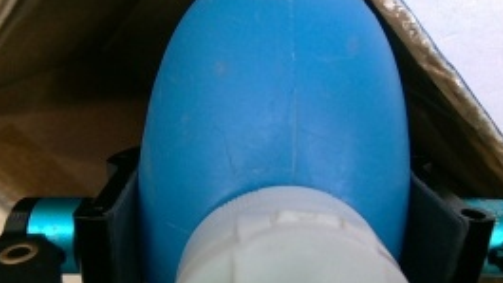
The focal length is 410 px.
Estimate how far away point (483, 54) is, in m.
0.244
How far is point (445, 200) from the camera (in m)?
0.082
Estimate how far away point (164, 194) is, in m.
0.084
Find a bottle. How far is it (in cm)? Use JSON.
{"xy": [274, 164], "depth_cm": 7.7}
